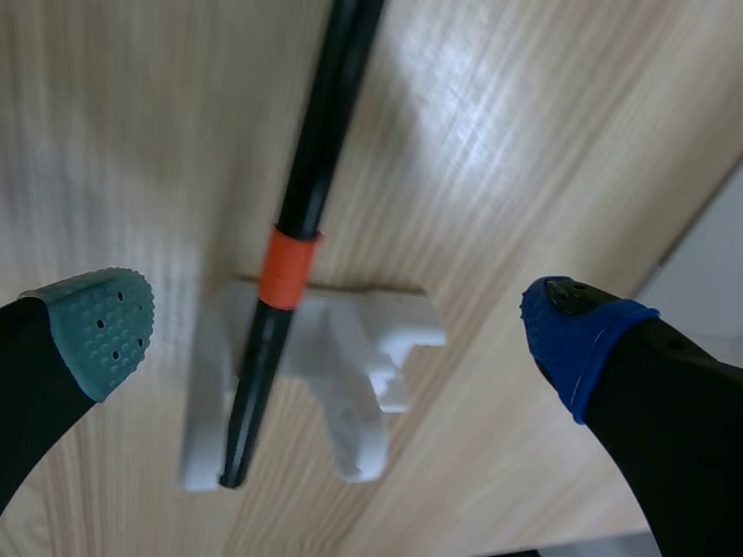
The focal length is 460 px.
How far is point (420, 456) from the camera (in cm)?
26.4
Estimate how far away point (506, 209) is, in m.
0.16
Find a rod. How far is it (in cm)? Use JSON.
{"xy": [319, 150], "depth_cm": 10.1}
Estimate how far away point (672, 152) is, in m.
0.16
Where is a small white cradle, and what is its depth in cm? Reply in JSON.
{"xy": [344, 377], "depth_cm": 14.5}
